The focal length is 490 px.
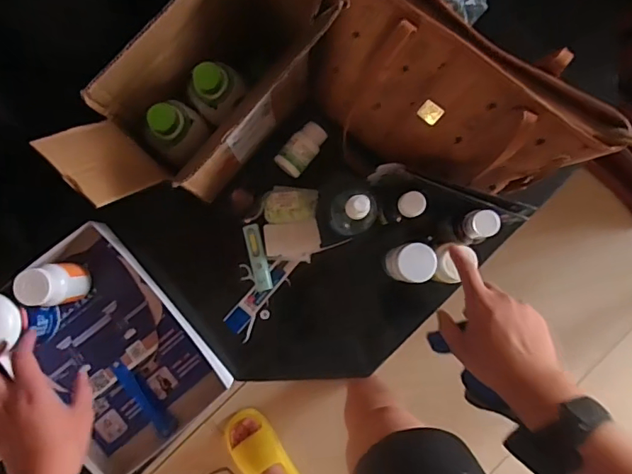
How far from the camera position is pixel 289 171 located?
0.66 meters

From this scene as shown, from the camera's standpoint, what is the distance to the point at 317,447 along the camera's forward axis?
120.0cm

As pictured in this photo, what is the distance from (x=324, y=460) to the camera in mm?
1193

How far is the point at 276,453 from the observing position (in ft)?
3.77

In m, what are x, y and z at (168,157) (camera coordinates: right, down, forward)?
(-0.151, -0.082, 0.507)

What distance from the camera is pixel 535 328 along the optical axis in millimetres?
451

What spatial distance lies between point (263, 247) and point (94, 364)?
0.27 meters

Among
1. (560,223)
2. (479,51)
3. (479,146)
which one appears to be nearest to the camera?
(479,51)

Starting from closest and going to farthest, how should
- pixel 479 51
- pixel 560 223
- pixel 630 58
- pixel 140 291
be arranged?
pixel 479 51
pixel 140 291
pixel 630 58
pixel 560 223

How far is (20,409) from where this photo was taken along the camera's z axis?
0.42 metres

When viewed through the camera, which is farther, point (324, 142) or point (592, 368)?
point (592, 368)

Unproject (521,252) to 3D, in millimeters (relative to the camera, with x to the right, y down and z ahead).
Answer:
(454, 34, 1097)

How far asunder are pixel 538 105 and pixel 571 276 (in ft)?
2.67

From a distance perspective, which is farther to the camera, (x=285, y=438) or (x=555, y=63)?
(x=285, y=438)

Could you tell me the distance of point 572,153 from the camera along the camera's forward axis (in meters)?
0.52

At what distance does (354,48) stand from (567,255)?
0.85 m

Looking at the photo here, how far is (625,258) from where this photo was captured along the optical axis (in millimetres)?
1212

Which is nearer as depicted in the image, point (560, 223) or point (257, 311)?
point (257, 311)

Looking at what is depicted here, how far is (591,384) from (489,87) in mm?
1031

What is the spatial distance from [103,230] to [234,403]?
68.4 cm

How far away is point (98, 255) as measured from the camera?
2.209ft

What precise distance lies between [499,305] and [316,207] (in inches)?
11.75

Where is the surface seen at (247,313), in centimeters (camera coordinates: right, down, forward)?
(-9.3, 10.4, 67.0)
